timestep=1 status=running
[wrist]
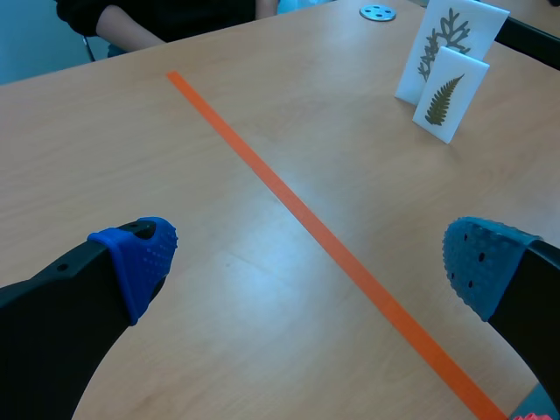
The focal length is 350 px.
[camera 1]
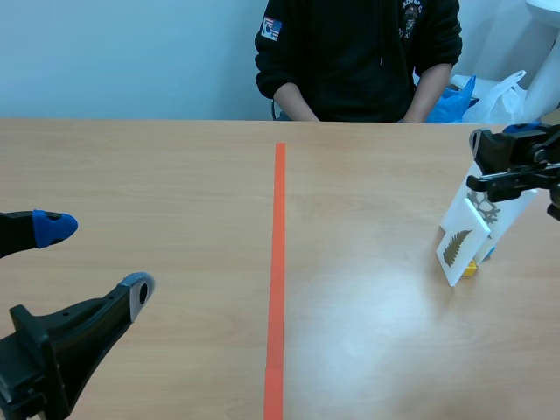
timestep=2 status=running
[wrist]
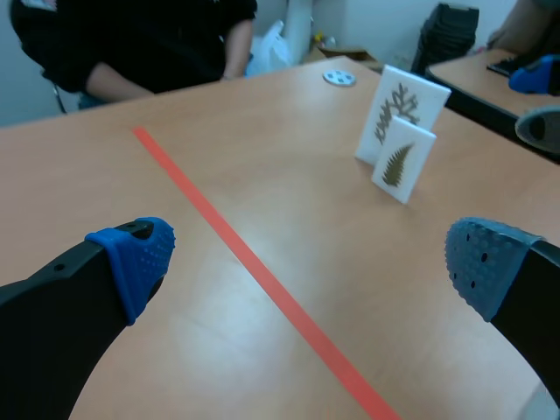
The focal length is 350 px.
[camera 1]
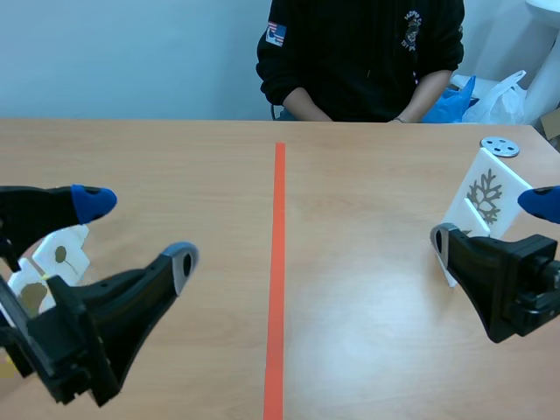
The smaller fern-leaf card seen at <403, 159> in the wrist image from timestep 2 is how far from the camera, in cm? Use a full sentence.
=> The camera is 46.6 cm from the smaller fern-leaf card seen at <403, 159> in the wrist image from timestep 2.
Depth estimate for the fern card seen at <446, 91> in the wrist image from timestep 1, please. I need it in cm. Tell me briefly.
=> It's about 43.6 cm away.
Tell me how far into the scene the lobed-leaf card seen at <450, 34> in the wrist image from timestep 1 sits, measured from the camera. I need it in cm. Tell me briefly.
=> Somewhere near 43.6 cm.
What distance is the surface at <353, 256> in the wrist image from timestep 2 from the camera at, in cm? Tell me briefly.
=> Approximately 41.2 cm.
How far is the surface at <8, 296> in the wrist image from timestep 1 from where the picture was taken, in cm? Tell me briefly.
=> The depth is 6.0 cm.
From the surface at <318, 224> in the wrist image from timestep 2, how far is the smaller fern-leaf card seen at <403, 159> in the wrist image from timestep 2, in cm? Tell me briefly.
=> 15.0 cm or so.
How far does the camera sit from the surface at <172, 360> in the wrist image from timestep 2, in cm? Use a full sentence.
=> The camera is 30.4 cm from the surface at <172, 360> in the wrist image from timestep 2.
